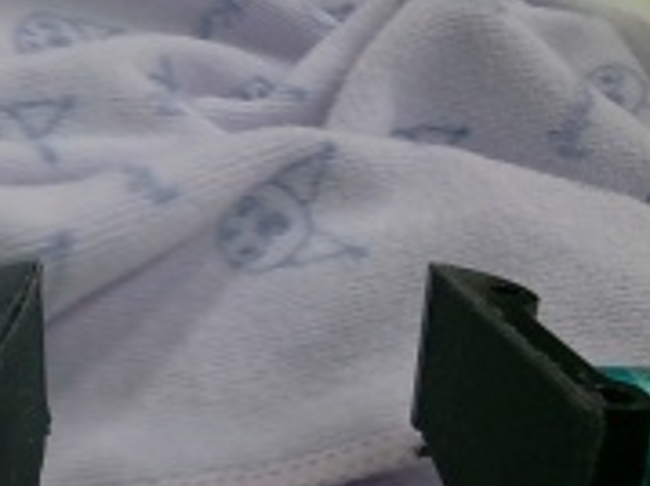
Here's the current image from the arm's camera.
Q: Need the closer of the point at (274, 310) and the point at (615, 415) to the camera.
A: The point at (615, 415).
Q: distance camera the point at (404, 63)
Answer in meters.
A: 0.185 m.
Q: Tell me the distance between the point at (615, 415) and the point at (38, 371). Answer in meters.
A: 0.057 m.
Q: Estimate how far from the lens the point at (38, 371) is. Answer in meters.
A: 0.084 m.
Q: How far is the point at (241, 172) from me, looking through this camera? Answer in meters.
A: 0.124 m.
Q: Checking: how far is the point at (241, 172) from the point at (70, 114)? Answer in meters.
A: 0.048 m.
Q: Need to know the nearer one: the point at (70, 114) or the point at (23, 415).
A: The point at (23, 415).
Q: Give me the direct distance from the point at (404, 63) to the point at (23, 415). Answer in meters.
A: 0.132 m.
